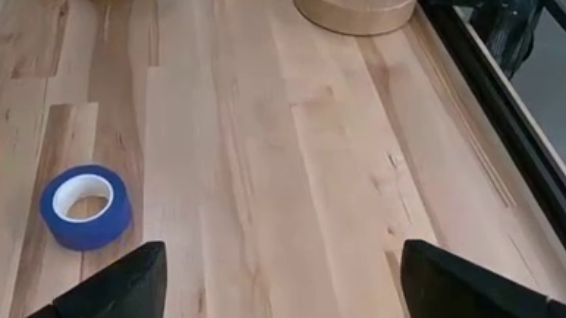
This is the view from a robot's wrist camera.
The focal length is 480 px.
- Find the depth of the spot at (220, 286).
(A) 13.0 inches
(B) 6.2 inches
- A
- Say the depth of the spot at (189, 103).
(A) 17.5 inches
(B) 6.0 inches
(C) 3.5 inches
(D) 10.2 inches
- A
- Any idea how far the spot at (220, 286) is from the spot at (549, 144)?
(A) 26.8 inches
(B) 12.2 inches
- B
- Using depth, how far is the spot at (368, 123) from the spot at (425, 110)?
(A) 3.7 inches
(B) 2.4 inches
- B
